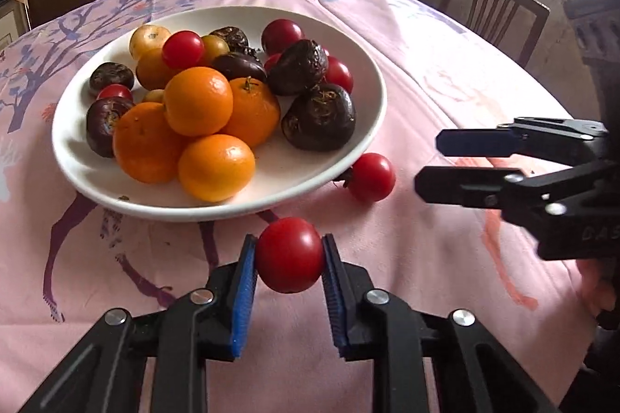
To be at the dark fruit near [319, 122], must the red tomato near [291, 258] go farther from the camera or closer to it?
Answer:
farther
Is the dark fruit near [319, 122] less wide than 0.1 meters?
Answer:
yes
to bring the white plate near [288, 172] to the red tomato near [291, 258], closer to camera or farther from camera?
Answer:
closer
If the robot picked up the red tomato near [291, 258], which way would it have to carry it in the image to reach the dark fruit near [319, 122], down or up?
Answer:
up
